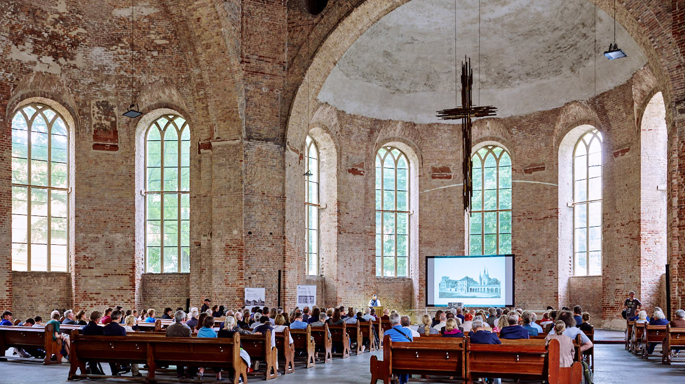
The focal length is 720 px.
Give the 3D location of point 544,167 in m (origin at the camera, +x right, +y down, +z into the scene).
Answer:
(8.33, -1.02, 29.76)

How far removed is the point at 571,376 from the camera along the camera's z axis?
9.60 metres

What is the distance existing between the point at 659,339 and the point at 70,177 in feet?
62.5

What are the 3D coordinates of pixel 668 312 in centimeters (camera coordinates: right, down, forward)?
(884, 326, 1959)

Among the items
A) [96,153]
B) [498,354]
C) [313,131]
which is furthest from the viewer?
[313,131]

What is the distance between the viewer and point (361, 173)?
30.9 meters

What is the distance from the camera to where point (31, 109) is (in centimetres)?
2421

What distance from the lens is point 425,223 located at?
31.9 meters

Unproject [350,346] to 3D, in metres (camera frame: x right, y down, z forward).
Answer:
(0.20, 3.77, 17.69)

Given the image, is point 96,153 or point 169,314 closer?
point 169,314

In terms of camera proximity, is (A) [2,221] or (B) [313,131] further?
(B) [313,131]

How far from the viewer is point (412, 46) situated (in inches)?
1197

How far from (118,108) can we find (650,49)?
55.7 ft

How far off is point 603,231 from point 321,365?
1675 cm

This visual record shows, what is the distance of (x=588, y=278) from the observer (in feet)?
93.1

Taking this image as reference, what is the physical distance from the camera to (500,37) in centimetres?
2946

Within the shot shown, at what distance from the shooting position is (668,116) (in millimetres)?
18669

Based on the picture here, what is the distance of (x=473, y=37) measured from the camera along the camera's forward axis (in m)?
29.8

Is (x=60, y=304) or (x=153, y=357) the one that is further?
(x=60, y=304)

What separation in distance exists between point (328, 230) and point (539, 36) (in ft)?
37.9

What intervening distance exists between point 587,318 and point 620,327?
9.71 metres

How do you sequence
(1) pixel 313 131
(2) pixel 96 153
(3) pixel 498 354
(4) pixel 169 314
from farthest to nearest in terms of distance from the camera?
1. (1) pixel 313 131
2. (2) pixel 96 153
3. (4) pixel 169 314
4. (3) pixel 498 354

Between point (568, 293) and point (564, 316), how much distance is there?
18.1m
